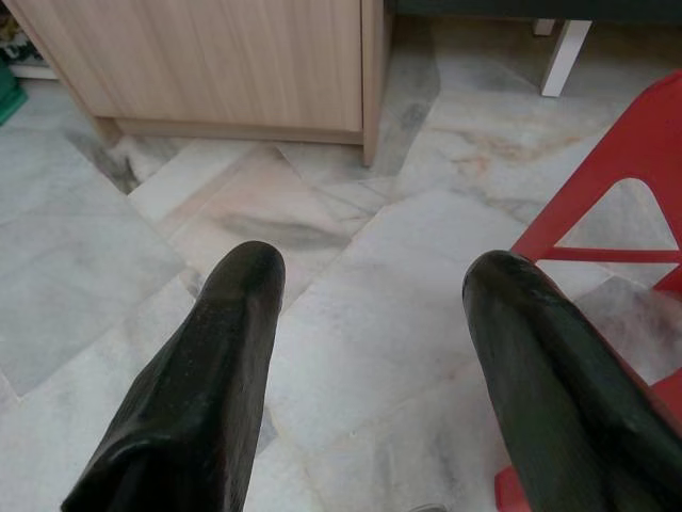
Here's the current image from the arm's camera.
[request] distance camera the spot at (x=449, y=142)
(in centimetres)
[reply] About 86.8 centimeters
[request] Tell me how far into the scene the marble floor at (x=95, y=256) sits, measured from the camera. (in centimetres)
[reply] About 77.1 centimeters
